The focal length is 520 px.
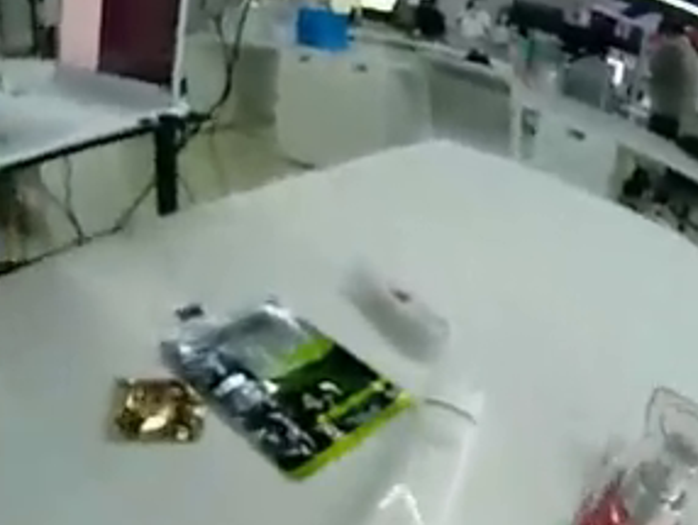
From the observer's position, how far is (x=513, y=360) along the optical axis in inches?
17.38

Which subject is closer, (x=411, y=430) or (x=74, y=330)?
(x=411, y=430)

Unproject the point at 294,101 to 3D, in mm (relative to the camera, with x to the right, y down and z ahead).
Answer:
(-286, -949, 2936)

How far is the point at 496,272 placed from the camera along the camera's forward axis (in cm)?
59.5

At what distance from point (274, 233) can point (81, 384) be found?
309 millimetres

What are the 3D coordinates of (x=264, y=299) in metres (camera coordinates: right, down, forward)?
(-0.076, 0.033, 0.465)

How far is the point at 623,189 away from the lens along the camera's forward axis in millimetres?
3119

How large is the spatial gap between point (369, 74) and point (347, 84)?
15.9cm

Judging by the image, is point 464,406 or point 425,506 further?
point 464,406

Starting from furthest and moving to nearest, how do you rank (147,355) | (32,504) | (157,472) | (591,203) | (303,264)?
(591,203), (303,264), (147,355), (157,472), (32,504)

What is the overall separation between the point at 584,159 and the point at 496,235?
1739mm

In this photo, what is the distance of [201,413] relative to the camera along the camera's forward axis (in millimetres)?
325

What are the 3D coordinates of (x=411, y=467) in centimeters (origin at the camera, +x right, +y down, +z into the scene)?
(4.1, 12.0, 29.2)

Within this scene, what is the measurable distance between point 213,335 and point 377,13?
5.452 meters

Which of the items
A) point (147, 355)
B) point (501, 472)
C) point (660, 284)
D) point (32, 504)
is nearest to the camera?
point (32, 504)

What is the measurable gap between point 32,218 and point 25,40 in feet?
10.963

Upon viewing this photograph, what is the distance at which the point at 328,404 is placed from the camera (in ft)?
1.162

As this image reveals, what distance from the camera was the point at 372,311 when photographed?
46.5 centimetres

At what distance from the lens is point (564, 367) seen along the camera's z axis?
446 mm

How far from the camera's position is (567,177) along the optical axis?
2.205 metres

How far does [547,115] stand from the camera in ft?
7.156

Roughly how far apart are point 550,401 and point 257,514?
260mm
